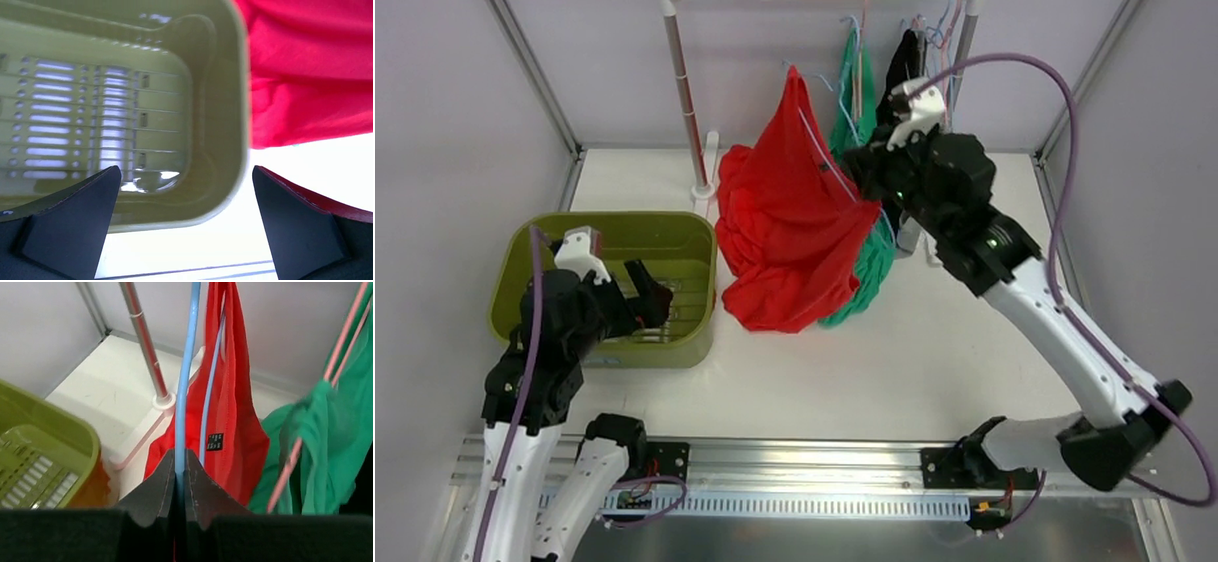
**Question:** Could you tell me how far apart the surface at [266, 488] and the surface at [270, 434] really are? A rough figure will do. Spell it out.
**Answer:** One hundred three millimetres

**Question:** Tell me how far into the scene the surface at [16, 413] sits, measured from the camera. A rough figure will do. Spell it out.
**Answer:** Six hundred fifty-four millimetres

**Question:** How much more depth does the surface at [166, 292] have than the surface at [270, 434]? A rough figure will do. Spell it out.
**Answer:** One hundred fifty-eight millimetres

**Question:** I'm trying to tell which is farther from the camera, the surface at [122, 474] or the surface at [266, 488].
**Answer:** The surface at [122, 474]

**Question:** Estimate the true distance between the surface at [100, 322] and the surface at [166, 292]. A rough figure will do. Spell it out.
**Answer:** Three hundred one millimetres

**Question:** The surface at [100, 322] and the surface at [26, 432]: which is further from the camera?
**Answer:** The surface at [100, 322]

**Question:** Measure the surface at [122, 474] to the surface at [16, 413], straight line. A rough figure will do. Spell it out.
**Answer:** Two hundred seventy-nine millimetres

